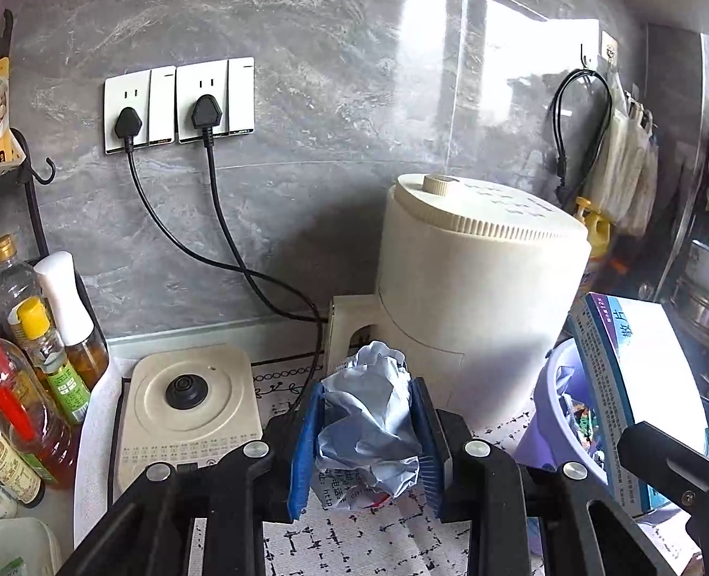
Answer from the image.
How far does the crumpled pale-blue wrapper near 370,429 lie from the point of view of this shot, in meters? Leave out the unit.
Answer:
0.098
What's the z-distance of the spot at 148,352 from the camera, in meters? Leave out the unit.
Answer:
0.396
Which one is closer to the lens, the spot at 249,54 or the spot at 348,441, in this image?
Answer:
spot at 348,441
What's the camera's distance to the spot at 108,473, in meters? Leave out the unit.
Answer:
0.254
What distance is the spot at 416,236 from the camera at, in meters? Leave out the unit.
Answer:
0.268
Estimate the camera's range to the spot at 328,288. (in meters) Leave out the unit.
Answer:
0.464
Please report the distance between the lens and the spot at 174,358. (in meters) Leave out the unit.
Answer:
0.395
